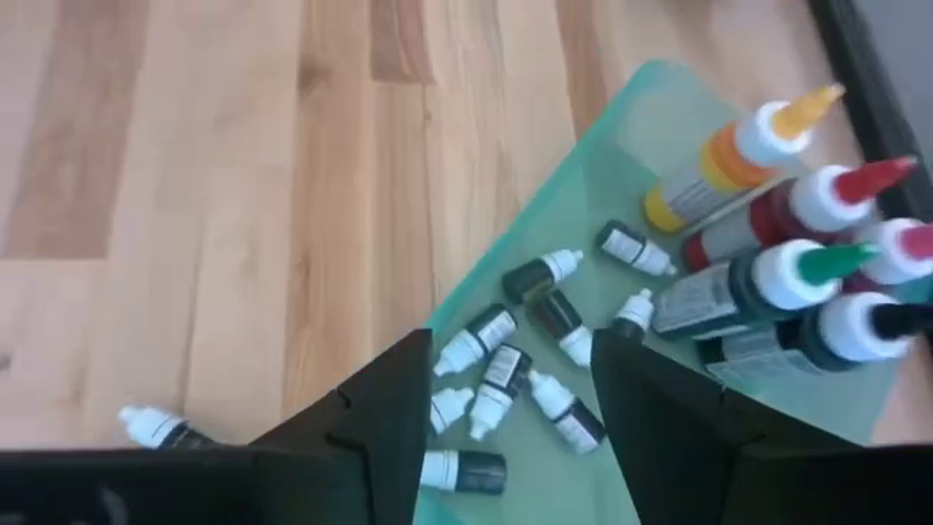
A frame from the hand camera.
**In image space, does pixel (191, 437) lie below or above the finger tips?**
below

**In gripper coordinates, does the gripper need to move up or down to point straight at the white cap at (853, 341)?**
down

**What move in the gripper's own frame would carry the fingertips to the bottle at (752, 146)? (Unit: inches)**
4.8 to the right, 1.2 up, 5.0 forward

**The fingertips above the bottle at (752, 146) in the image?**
no

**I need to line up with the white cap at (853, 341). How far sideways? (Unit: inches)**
5.8 to the right

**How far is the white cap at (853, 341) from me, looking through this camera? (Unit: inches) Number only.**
7.5

